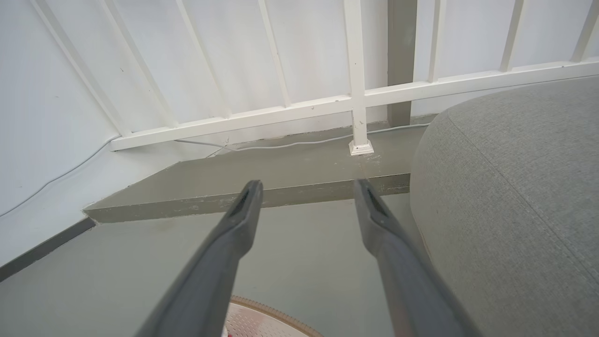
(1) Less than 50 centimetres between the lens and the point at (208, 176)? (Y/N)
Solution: N
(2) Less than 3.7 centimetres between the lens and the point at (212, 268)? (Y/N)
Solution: N
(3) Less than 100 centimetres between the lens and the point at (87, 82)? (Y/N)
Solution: Y
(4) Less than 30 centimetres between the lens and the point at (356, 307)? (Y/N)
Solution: N
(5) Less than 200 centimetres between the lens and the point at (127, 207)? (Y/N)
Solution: Y
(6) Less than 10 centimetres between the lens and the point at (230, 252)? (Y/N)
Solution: Y
